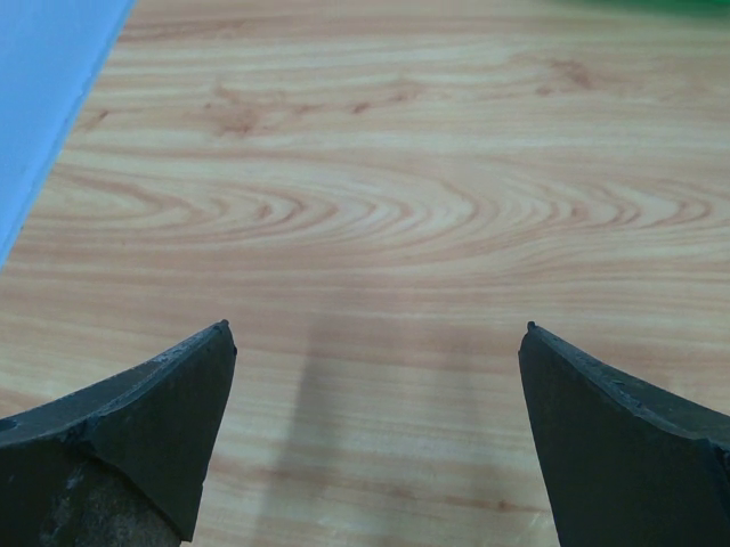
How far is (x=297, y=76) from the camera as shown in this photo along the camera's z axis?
28.7 cm

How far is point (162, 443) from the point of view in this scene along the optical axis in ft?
0.327

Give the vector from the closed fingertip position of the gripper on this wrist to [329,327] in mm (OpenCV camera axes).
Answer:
(-20, 5, 67)

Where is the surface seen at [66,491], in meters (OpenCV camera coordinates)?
(-0.042, 0.030, 0.069)

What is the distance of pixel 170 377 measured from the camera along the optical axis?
0.102m

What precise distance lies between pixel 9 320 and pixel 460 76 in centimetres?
26.3

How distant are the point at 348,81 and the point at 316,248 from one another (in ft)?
0.352

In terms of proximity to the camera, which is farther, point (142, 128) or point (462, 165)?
point (142, 128)

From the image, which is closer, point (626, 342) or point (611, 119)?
point (626, 342)

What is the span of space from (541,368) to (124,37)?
343mm

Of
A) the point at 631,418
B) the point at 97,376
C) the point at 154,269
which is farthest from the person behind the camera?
the point at 154,269

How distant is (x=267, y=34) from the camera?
30.8cm

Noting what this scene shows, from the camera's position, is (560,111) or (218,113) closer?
(560,111)

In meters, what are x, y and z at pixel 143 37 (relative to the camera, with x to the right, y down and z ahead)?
(-0.146, -0.156, 0.329)

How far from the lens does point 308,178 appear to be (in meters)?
0.254

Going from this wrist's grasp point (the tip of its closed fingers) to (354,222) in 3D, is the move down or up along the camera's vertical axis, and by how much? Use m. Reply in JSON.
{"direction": "up", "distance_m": 0.043}

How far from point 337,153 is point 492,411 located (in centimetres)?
14.9

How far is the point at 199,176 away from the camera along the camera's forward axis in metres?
0.267

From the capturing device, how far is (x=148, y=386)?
0.095 m

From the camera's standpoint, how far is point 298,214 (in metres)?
0.245

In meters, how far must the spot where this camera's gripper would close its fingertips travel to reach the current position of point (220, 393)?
0.048

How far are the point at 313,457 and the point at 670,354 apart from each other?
0.145 m

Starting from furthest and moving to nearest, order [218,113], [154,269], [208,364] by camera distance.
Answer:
[218,113], [154,269], [208,364]

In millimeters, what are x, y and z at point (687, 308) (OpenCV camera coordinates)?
(129, 14, 191)

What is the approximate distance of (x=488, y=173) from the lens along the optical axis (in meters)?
0.235

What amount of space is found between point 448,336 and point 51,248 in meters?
0.212

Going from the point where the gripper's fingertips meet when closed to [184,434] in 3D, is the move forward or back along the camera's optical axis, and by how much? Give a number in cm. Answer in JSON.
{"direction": "back", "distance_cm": 3.9}
